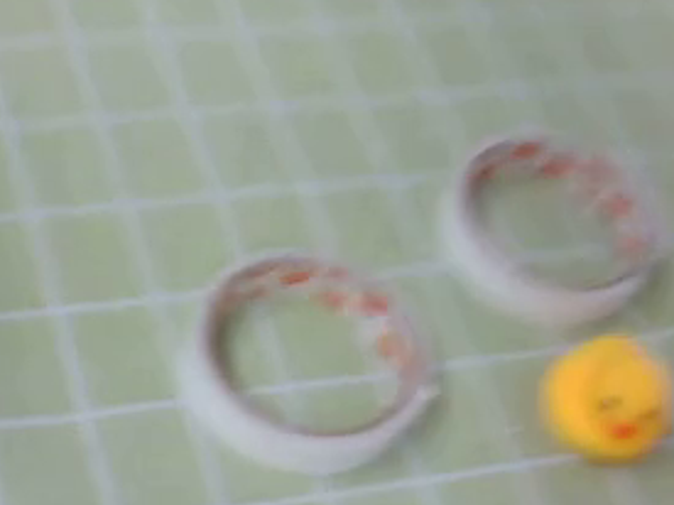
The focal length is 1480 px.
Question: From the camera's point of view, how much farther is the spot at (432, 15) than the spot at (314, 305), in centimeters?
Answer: Approximately 13.1 cm.

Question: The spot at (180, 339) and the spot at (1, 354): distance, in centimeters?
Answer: Approximately 7.0 cm.

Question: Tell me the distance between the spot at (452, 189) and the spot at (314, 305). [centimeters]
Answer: Approximately 8.2 cm.

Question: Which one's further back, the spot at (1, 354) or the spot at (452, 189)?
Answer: The spot at (452, 189).

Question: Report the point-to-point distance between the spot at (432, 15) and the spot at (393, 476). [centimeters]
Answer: Approximately 26.4 cm.

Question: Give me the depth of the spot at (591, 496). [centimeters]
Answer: Approximately 57.9 cm.

